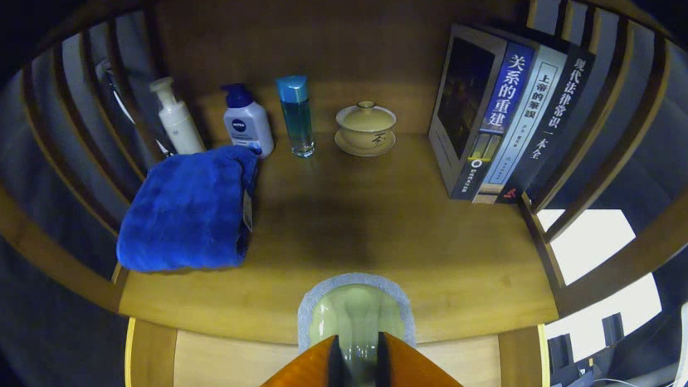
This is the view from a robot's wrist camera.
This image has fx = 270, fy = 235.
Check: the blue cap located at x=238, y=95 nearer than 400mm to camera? Yes
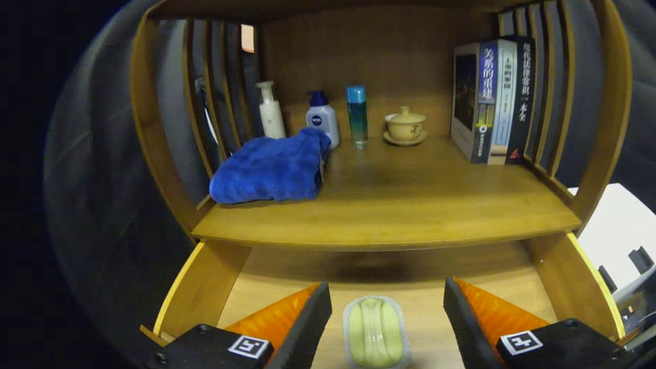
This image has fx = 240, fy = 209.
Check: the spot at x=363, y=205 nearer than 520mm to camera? Yes
